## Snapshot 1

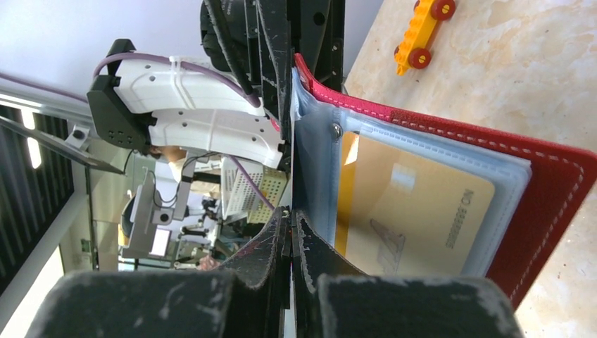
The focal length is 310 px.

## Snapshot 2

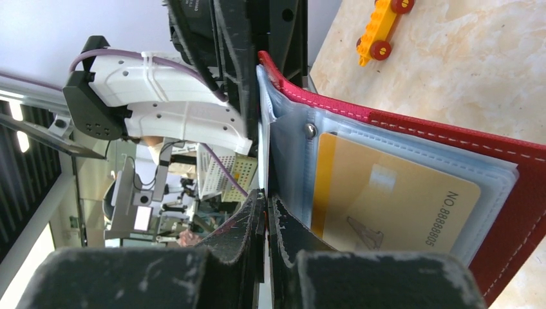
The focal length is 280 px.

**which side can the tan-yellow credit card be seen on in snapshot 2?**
right

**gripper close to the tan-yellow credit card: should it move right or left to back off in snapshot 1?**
left

